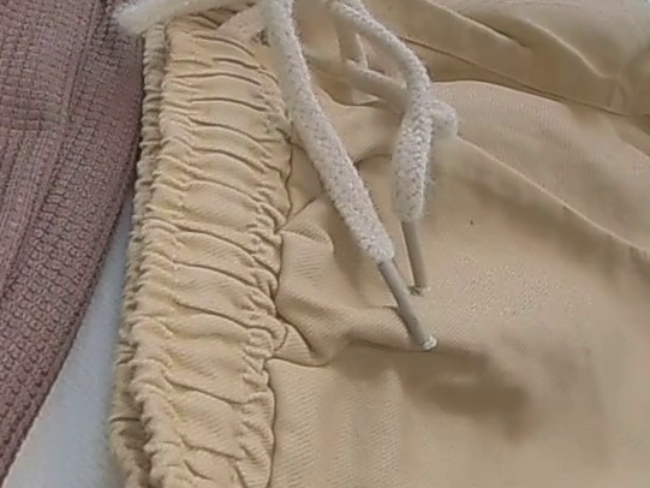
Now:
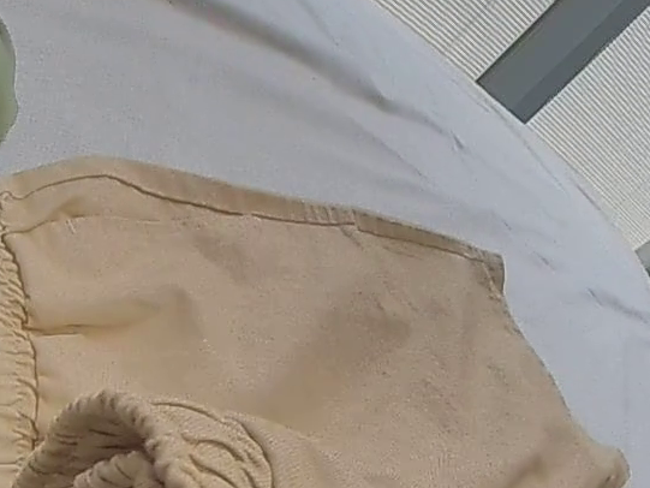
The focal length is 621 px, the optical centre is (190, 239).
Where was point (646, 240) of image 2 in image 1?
out of view
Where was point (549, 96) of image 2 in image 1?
out of view
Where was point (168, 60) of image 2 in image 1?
out of view
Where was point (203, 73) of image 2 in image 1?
out of view
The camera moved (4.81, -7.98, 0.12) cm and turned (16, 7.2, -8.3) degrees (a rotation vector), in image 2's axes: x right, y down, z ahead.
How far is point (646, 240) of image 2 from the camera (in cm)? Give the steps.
Same point in image 1: out of view, so can't triangulate
Depth by eye ≈ 159.0 cm
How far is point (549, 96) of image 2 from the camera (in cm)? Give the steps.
Same point in image 1: out of view, so can't triangulate
Depth by eye ≈ 132.1 cm
